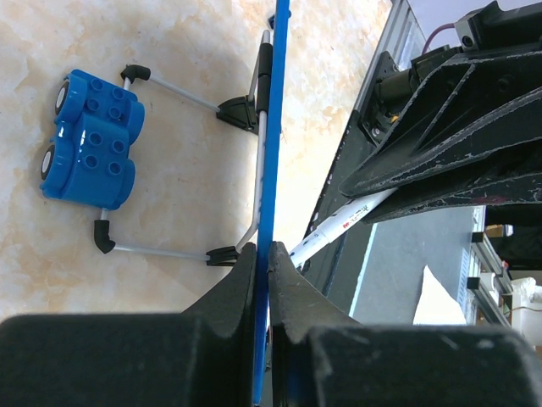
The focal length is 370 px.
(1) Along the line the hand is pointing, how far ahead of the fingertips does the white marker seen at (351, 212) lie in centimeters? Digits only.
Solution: 2.5
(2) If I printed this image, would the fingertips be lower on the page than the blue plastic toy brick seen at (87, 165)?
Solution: yes
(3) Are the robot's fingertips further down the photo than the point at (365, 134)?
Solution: yes
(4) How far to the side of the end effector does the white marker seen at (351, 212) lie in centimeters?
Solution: right by 4.1
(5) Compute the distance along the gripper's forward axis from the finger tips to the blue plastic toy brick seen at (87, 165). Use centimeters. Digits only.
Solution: 8.8
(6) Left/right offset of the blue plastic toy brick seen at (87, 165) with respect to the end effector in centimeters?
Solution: left by 11.4
